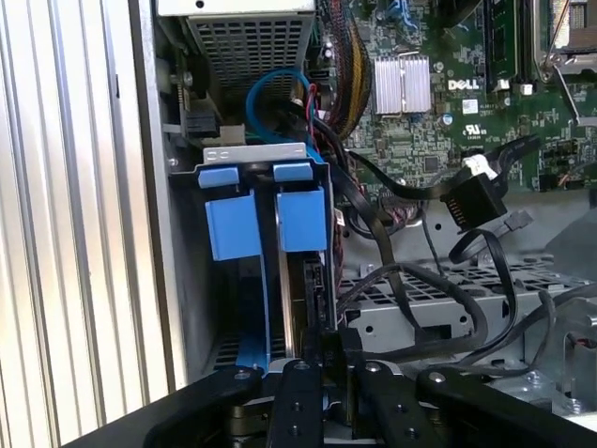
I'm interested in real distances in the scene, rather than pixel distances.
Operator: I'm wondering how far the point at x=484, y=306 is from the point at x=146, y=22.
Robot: Around 23.6 centimeters.
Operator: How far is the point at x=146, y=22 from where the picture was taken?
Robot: Around 14.1 centimeters.
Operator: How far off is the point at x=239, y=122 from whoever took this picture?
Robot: Somewhere near 22.5 centimeters.
